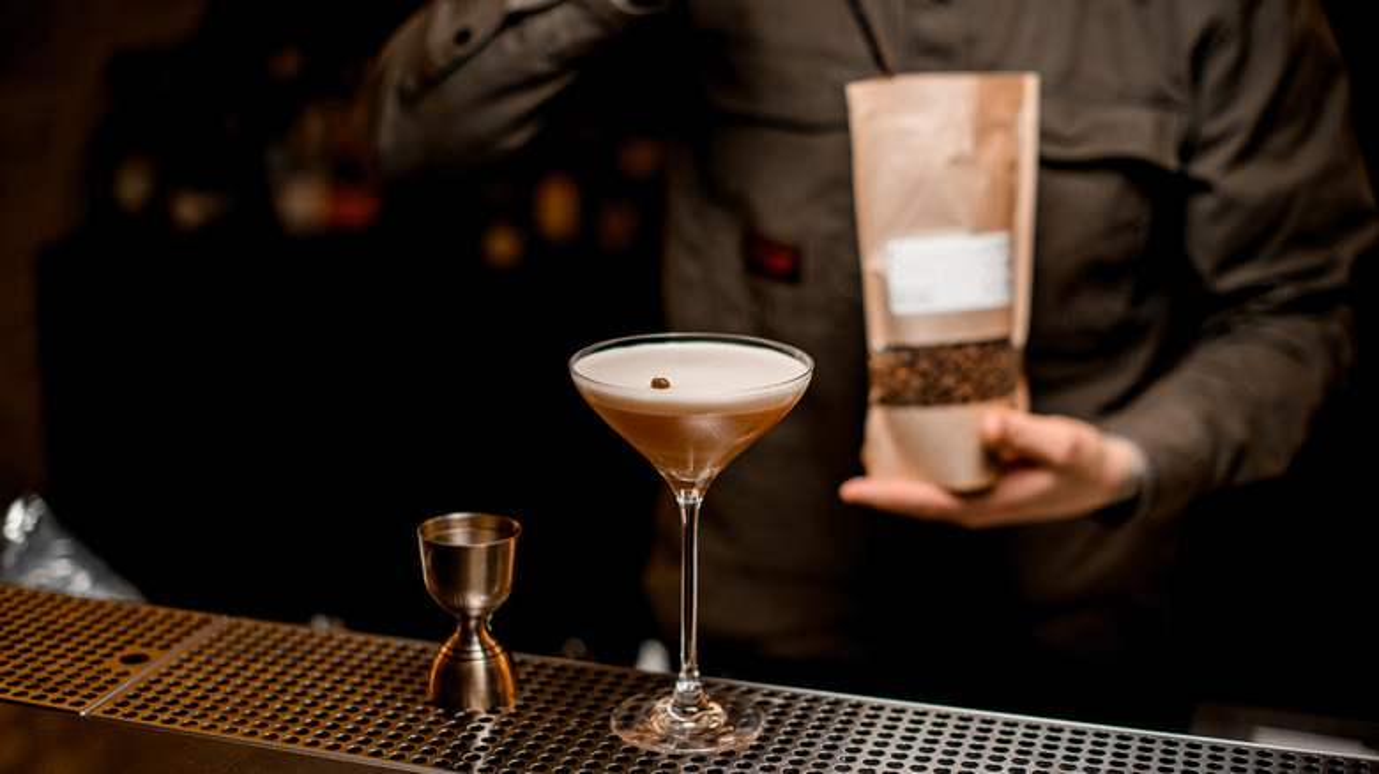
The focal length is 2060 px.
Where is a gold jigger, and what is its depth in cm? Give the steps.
Position in the image: (471, 599)
Endpoints: (467, 513), (474, 709)
Size in the image = √((474 - 467)² + (709 - 513)²) = 196 px
Physical size ≈ 8.9 cm
Depth = focal length · physical size / size in the image = 2060 · 8.9 / 196 = 93.5 cm
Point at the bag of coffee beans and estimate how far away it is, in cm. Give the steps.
Position in the image: (943, 264)
Endpoints: (936, 483), (950, 73)
Size in the image = √((950 - 936)² + (483 - 73)²) = 410 px
Physical size ≈ 21.5 cm
Depth = focal length · physical size / size in the image = 2060 · 21.5 / 410 = 108.0 cm
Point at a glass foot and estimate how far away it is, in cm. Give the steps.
Position in the image: (685, 730)
Endpoints: (614, 723), (761, 728)
Size in the image = √((761 - 614)² + (728 - 723)²) = 147 px
Physical size ≈ 6.5 cm
Depth = focal length · physical size / size in the image = 2060 · 6.5 / 147 = 91.1 cm
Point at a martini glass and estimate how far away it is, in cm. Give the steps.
Position in the image: (690, 455)
Endpoints: (686, 751), (693, 334)
Size in the image = √((693 - 686)² + (751 - 334)²) = 417 px
Physical size ≈ 18.6 cm
Depth = focal length · physical size / size in the image = 2060 · 18.6 / 417 = 91.9 cm
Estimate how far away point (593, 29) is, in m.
1.24
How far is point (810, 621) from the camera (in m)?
1.36
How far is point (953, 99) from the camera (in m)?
1.07
